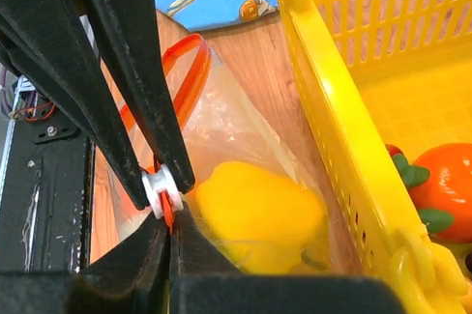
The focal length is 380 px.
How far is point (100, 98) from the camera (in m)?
0.102
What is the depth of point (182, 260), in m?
0.086
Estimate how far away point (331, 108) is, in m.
0.166
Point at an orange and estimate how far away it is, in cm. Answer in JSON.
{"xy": [463, 185], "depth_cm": 29.2}
